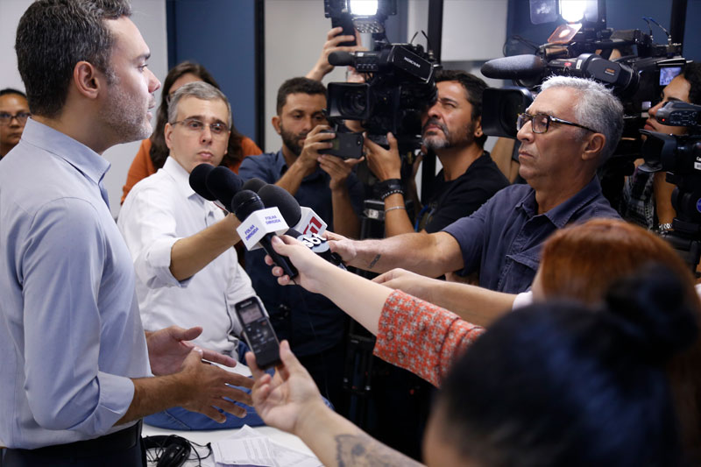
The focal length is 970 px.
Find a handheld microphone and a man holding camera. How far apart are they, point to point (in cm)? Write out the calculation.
Handheld microphone: pixel (260, 226), depth ≈ 177.4 cm
Man holding camera: pixel (329, 204), depth ≈ 294.6 cm
Offset across the image ≈ 12.5 cm
Depth offset = 294.6 − 177.4 = 117.2 cm
Distance = √(offset across the image² + depth offset²) = √(12.5² + 117.2²) = 117.9 cm
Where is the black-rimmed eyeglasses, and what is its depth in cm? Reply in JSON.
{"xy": [544, 123], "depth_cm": 222.6}
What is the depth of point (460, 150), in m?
2.777
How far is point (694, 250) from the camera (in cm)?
221.8
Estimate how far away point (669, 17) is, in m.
3.248
